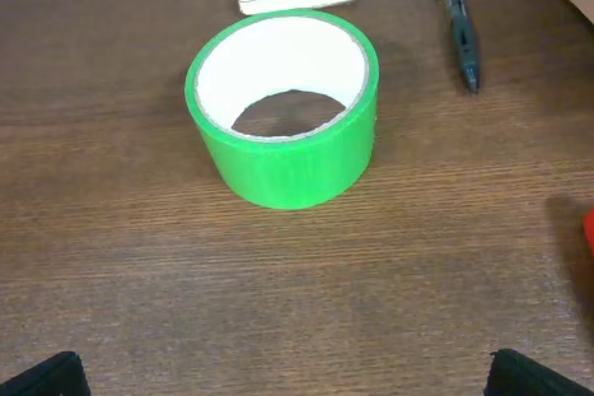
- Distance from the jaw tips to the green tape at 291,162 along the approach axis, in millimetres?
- 100 millimetres
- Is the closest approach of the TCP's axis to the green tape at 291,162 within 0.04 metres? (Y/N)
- Y
